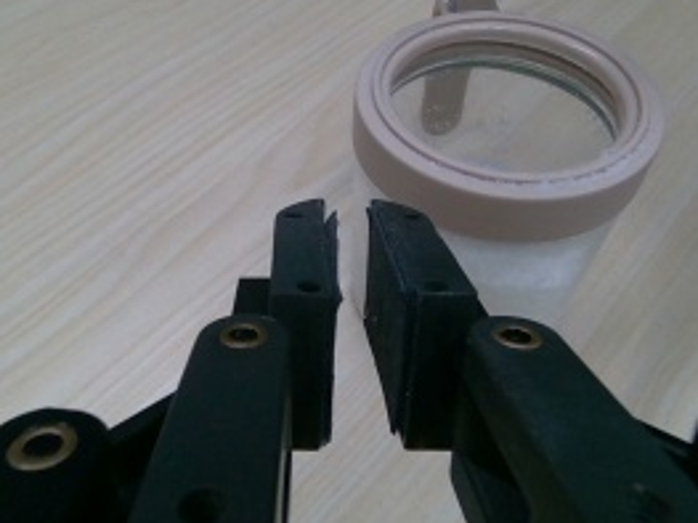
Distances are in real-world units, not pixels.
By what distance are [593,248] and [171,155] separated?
19.5 centimetres

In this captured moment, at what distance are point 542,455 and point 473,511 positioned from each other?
24 millimetres

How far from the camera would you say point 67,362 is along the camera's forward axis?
0.207 m

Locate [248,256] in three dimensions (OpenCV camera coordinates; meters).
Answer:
(-0.042, -0.002, 0.237)

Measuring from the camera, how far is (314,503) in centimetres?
18.0

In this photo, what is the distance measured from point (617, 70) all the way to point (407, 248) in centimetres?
10.6

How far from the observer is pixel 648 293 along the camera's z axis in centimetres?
22.9

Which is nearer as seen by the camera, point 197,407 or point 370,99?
point 197,407

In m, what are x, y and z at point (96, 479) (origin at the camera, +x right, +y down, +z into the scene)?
(-0.025, 0.022, 0.057)

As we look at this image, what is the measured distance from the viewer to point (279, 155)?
0.274m

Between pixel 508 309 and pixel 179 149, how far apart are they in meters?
0.179

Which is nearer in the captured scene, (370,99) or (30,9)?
(370,99)

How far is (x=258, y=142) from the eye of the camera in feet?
0.916

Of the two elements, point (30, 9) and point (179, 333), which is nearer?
point (179, 333)

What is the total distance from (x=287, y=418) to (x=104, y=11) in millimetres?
368

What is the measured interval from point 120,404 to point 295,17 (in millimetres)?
254

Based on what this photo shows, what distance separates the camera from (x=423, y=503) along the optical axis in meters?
0.181

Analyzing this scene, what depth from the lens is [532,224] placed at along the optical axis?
0.456 feet

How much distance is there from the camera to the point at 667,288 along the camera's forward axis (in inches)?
9.08

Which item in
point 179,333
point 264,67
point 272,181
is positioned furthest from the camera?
point 264,67

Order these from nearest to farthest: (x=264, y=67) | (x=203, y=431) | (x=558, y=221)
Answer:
(x=203, y=431)
(x=558, y=221)
(x=264, y=67)

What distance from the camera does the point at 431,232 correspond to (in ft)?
0.326

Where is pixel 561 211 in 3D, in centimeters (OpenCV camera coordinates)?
(4.9, -1.2, 13.6)
